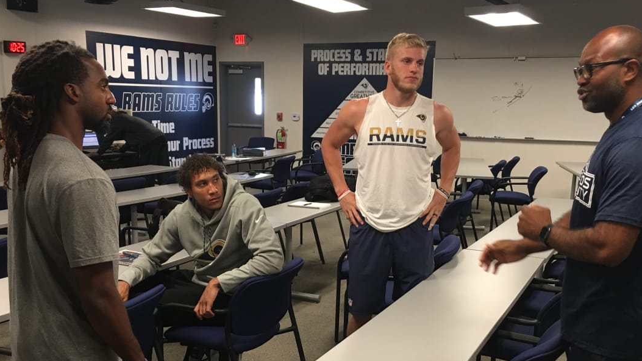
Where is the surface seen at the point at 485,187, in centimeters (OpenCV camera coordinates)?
(193, 8, 599)

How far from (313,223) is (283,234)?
3.33 feet

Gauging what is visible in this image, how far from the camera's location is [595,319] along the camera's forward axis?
1.36 meters

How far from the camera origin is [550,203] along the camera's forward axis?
4.20 meters

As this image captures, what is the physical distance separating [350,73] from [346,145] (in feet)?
4.18

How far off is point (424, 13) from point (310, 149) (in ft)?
10.1

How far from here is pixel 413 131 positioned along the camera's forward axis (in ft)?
7.47

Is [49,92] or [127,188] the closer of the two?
[49,92]

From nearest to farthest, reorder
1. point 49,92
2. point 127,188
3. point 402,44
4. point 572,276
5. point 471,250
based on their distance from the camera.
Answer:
point 49,92
point 572,276
point 402,44
point 471,250
point 127,188

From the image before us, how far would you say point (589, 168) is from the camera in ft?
4.60

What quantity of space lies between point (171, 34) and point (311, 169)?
12.2 feet

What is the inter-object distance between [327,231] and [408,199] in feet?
12.6

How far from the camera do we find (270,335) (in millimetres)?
2415

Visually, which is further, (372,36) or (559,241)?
(372,36)

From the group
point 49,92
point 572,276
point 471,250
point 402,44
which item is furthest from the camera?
point 471,250

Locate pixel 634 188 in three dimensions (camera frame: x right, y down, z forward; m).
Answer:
(0.75, 0.02, 1.22)

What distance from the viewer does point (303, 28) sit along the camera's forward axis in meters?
9.16

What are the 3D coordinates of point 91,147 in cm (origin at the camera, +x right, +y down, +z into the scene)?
(-317, -45, 714)

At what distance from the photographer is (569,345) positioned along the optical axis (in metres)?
1.47

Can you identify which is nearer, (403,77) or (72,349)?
(72,349)

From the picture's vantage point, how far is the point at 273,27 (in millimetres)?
9412

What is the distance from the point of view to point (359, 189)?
94.0 inches

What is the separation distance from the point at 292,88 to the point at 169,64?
219cm
